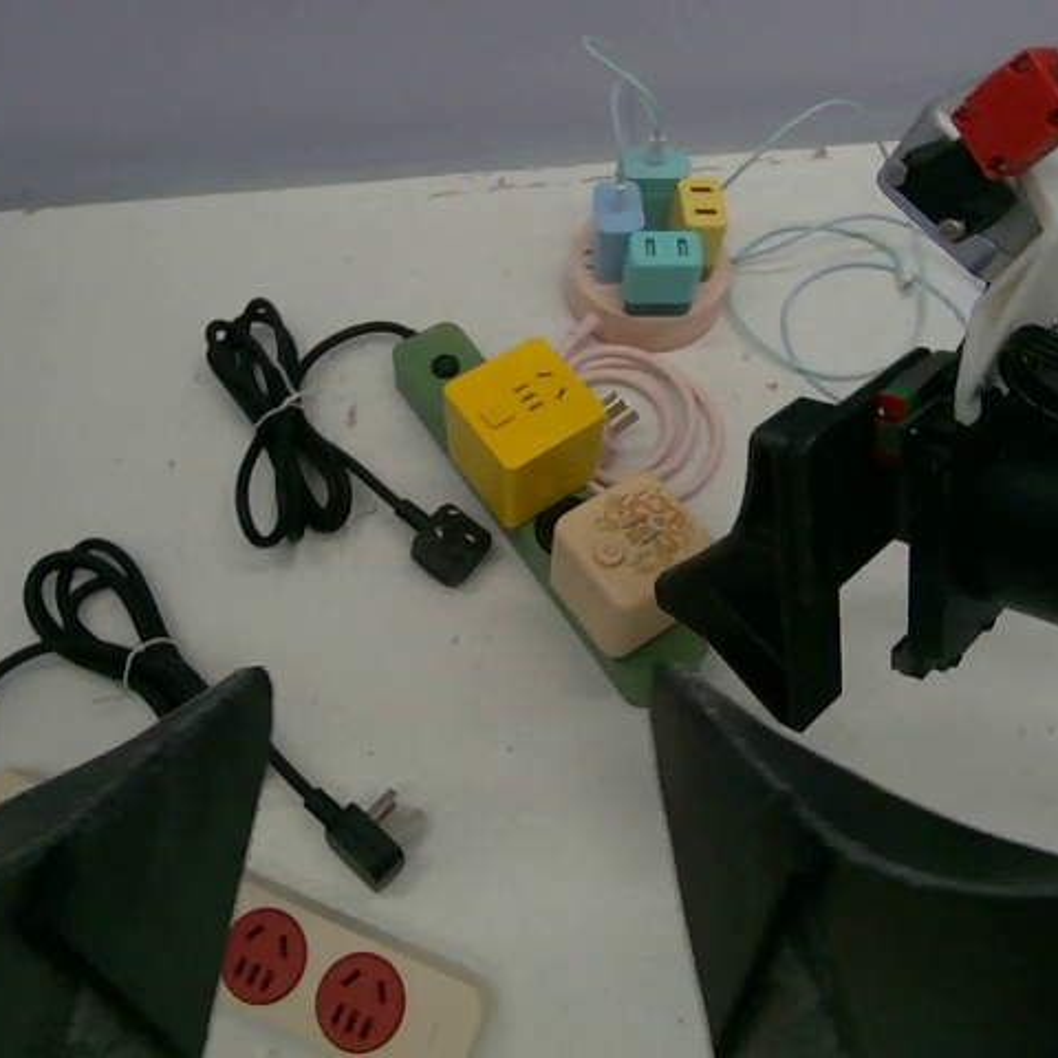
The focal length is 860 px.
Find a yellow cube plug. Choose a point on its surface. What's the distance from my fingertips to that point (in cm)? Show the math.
Where the fingertips would meet: pixel (464, 678), depth ≈ 14.8 cm
Yellow cube plug: pixel (525, 424), depth ≈ 40.2 cm
Ahead = object depth − fingertip depth = 40.2 − 14.8 = 25.4 cm
Right of the fingertips ≈ 1.4 cm
Down from the fingertips ≈ -7.7 cm
Straight-line distance = √(ahead² + right² + down²) = √(25.4² + 1.4² + (-7.7)²) = 26.6 cm
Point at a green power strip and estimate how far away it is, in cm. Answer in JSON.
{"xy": [433, 358], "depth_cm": 49.5}
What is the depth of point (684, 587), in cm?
29.0
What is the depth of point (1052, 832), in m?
0.40
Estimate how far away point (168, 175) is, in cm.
62.0
